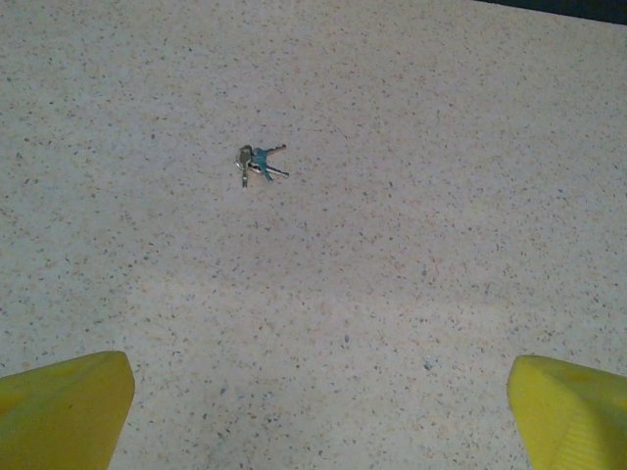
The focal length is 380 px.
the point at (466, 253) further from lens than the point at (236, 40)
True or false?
false
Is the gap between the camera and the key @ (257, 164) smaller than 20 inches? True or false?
true
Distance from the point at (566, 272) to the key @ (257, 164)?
11.2 inches
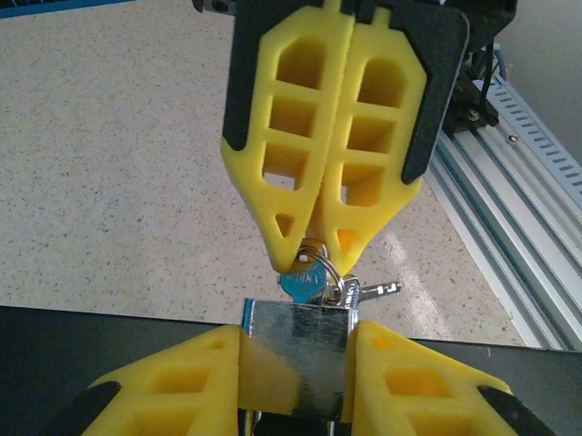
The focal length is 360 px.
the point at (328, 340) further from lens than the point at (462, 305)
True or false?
false
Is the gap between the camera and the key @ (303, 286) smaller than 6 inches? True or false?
true
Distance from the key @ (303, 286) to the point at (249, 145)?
1.5 inches
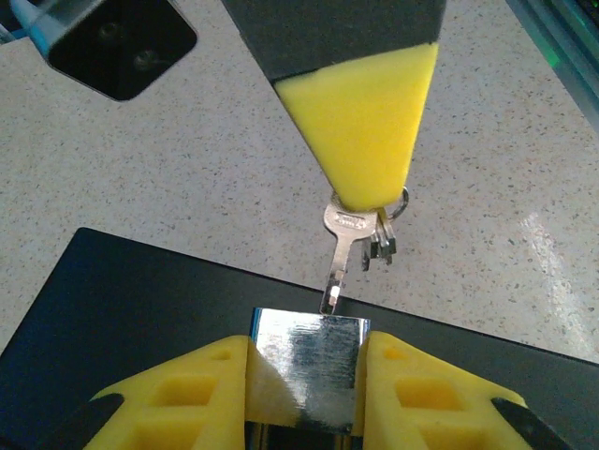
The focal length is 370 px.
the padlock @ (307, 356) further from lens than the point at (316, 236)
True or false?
false
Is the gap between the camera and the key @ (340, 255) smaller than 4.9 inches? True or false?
true
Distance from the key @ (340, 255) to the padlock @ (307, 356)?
1.1 inches
